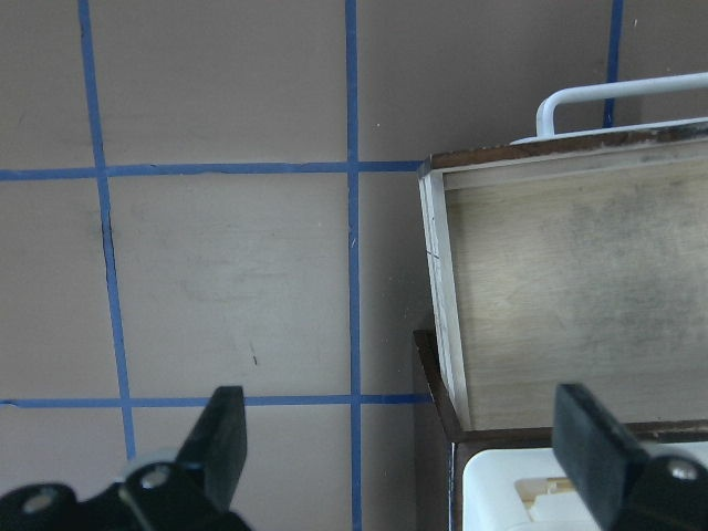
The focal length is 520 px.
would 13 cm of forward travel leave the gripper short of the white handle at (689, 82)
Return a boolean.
true

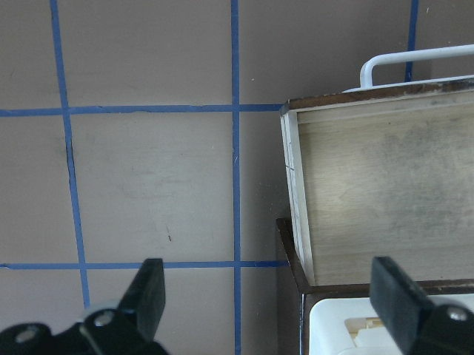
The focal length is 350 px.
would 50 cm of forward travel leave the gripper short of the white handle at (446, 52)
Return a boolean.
false

